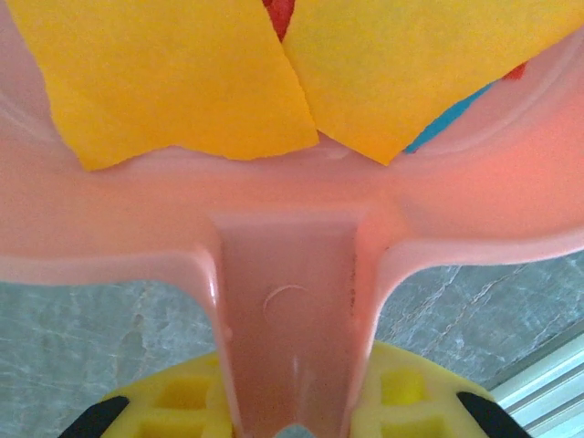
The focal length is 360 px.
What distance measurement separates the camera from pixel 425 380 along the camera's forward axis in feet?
0.220

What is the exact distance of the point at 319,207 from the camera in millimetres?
61

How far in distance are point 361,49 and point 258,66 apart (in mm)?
18

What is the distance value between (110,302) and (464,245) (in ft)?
0.627

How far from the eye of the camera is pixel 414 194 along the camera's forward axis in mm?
68

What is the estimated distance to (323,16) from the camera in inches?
2.39

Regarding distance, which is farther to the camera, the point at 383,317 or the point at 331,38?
the point at 383,317

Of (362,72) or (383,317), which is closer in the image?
(362,72)

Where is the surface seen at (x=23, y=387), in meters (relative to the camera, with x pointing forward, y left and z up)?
(0.220, 0.163, -0.104)

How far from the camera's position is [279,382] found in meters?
0.071

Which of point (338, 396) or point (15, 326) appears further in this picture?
point (15, 326)

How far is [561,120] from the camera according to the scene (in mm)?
67

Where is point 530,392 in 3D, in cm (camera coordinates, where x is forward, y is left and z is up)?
(25.4, -17.3, -12.3)

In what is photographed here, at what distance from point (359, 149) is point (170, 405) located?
0.204ft

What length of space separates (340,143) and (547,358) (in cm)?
25.5

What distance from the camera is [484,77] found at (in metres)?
0.066

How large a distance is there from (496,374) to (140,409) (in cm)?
25.6

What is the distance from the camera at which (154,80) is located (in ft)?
0.208

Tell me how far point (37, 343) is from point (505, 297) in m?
0.273

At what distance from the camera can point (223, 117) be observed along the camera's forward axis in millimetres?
68

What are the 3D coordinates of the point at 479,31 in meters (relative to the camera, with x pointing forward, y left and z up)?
(0.062, -0.033, 0.033)
